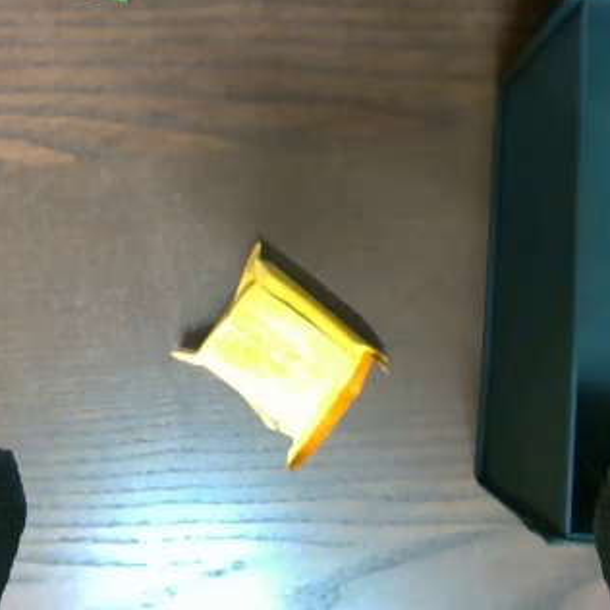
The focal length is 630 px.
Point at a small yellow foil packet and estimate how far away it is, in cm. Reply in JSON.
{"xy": [282, 350], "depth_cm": 25.0}
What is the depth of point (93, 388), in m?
0.274
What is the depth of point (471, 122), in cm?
29.1
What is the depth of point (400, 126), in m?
0.289
